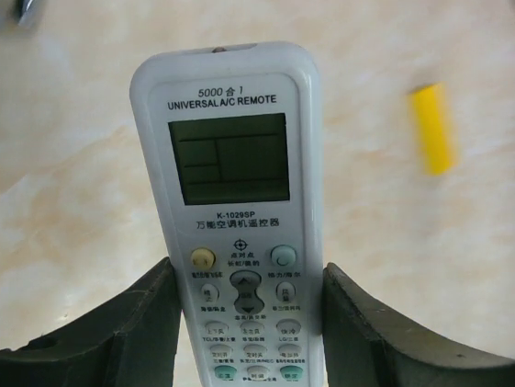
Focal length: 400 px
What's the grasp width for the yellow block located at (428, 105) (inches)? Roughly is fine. 1 in
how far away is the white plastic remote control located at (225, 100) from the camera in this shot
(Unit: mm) 97 mm
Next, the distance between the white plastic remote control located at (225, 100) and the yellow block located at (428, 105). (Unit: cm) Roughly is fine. 29 cm
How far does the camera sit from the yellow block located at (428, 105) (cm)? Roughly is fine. 33 cm
